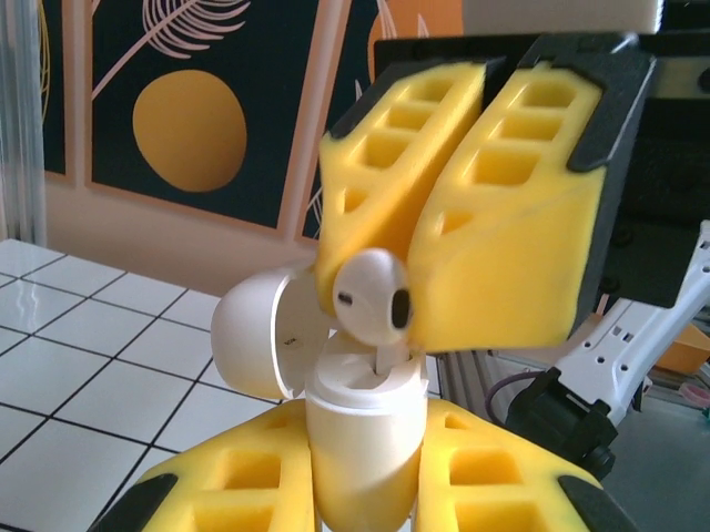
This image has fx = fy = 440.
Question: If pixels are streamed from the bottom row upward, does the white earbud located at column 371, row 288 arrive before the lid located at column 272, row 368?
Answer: no

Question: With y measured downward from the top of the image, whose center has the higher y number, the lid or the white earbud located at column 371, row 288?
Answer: the lid

